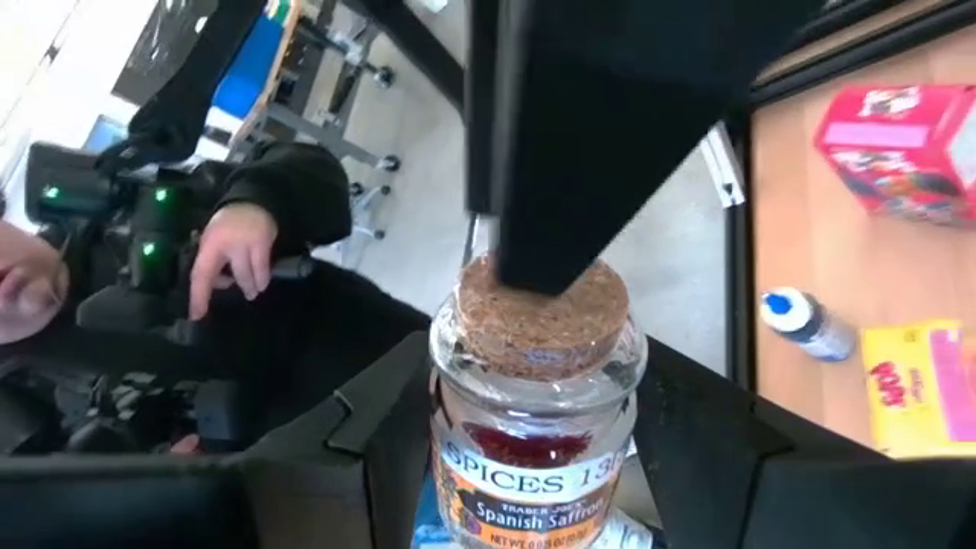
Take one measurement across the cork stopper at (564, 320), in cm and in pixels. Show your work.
True span ≈ 2.7 cm
Edge pixels: (460, 316), (624, 323)
Span in the image = √((624 − 460)² + (323 − 316)²) = 164 px
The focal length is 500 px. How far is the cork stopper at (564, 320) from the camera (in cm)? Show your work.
Depth = focal length × true span ÷ span in the image = 500 × 2.7 ÷ 164 = 8.2 cm
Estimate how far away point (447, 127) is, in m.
3.158
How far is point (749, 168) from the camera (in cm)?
50.7
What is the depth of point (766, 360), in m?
0.430
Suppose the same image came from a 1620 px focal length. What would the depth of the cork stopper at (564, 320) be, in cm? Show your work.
Depth = focal length × true span ÷ span in the image = 1620 × 2.7 ÷ 164 = 26.7 cm
